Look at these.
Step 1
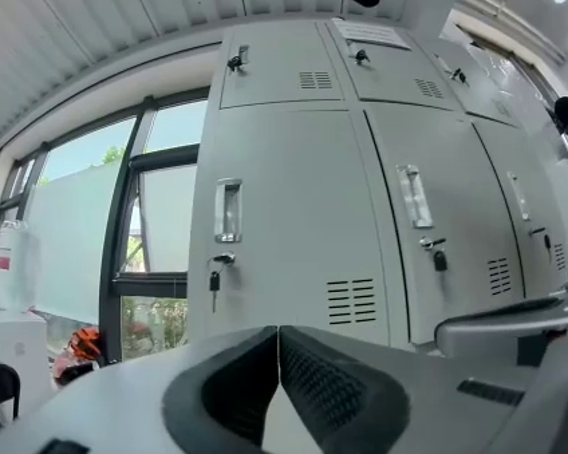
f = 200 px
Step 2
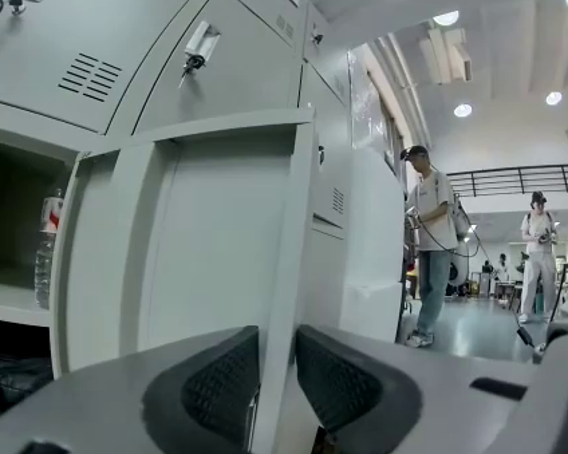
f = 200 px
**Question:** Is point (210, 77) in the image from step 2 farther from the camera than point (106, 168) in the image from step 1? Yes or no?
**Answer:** no

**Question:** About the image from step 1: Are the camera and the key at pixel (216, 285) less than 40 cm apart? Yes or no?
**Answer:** yes

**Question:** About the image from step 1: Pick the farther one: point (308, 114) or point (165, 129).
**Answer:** point (165, 129)

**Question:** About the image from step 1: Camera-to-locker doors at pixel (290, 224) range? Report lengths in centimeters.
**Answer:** roughly 28.6 cm

